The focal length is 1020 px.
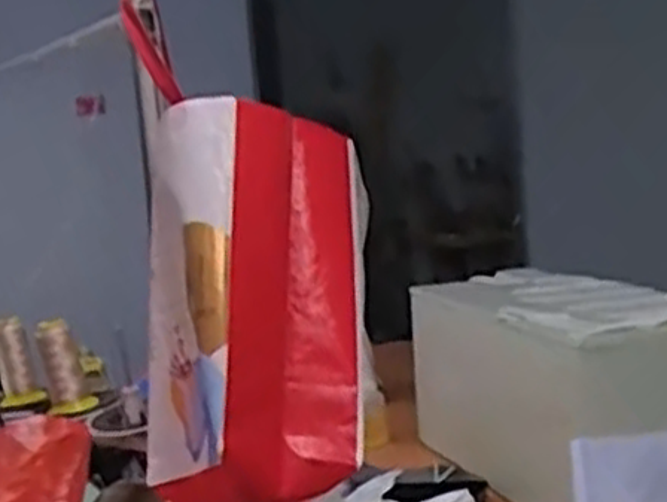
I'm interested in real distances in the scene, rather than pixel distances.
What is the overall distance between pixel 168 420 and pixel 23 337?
0.397 m

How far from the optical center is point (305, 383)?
94.6 centimetres

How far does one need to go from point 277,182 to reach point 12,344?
1.827 feet

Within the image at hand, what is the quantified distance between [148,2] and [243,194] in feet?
0.806

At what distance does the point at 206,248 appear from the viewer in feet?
3.021

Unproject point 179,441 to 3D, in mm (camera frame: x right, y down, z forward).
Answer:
(-158, 195, 1039)

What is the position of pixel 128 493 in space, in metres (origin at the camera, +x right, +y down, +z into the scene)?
(-0.252, 0.299, 1.244)

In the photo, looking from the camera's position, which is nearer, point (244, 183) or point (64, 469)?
point (244, 183)

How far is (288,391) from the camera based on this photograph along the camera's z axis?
946mm

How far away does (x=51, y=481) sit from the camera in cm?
106.9

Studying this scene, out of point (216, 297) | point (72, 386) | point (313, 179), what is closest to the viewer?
point (216, 297)

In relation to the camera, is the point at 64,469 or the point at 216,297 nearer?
the point at 216,297

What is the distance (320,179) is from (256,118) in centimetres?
8.7

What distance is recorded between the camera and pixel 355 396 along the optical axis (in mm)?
942

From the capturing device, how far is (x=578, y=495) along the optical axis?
124.4 centimetres

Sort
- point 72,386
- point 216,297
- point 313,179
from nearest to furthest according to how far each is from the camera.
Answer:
1. point 216,297
2. point 313,179
3. point 72,386

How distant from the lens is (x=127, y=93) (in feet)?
4.808

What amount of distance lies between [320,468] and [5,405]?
0.626 m

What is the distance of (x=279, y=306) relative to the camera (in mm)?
999

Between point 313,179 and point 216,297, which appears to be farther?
point 313,179

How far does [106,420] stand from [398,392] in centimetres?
117.8

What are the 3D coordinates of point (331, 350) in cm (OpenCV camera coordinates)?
(-0.2, 9.4, 96.6)

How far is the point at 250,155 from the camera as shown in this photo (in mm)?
960
